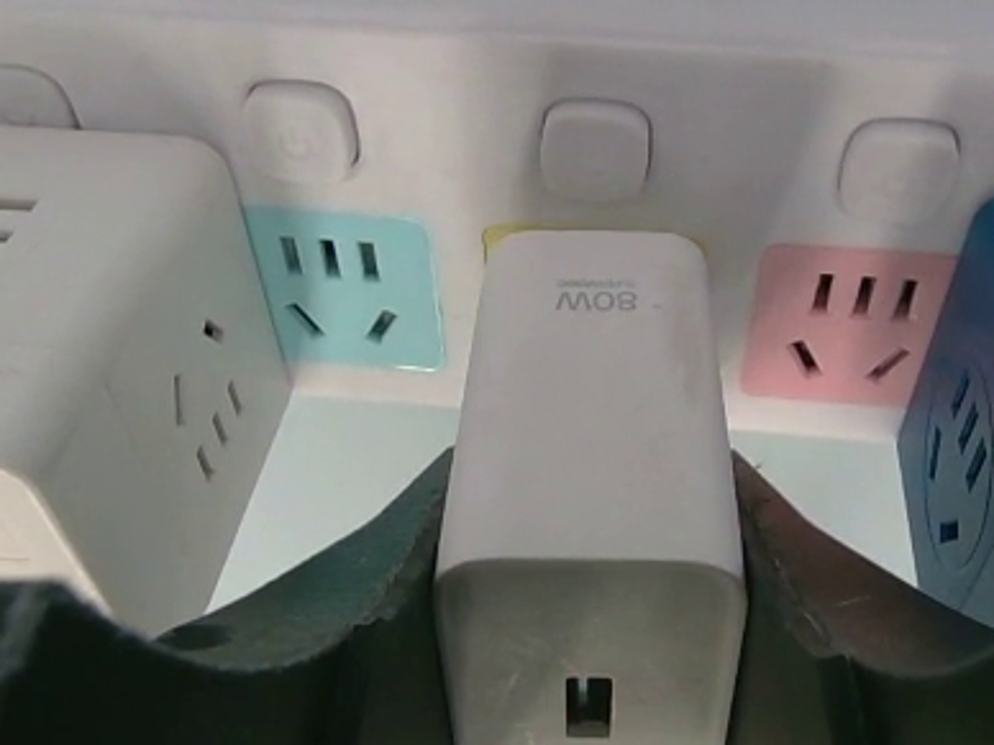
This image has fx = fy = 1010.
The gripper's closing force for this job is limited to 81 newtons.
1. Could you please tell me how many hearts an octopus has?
An octopus has three hearts.
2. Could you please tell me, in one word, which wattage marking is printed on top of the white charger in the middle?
80W
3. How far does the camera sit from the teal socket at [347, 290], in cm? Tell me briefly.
15.1 cm.
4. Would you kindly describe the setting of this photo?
It shows a row of coloured power outlets with switches on a white panel, with adapters nearby.
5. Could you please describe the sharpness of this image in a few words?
Slightly soft and a little blurry.
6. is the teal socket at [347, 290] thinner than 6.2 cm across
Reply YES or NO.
YES
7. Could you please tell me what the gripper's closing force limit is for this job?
The gripper's closing force is limited to 81 newtons.
